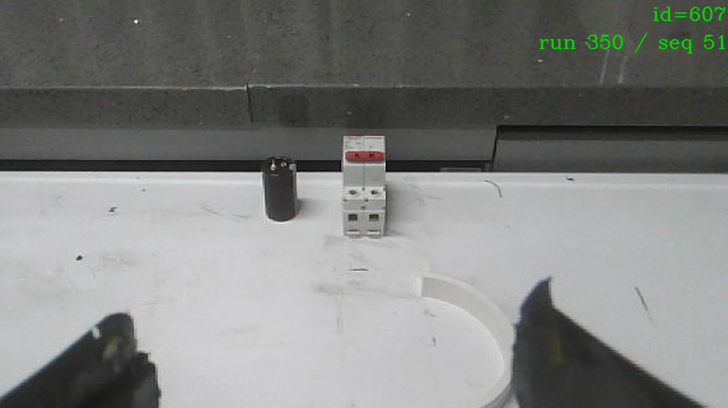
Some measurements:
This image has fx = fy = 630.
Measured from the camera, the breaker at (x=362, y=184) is 515 mm away.
